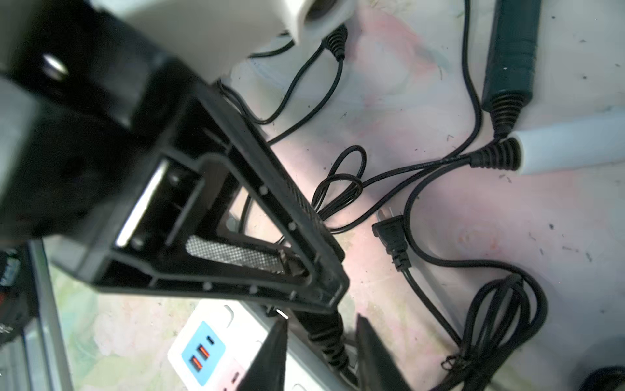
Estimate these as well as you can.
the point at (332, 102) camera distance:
25.8 cm
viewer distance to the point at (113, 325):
25.3 cm
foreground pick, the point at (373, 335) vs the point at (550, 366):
the point at (373, 335)
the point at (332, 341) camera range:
10.9 cm
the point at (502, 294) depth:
15.4 cm
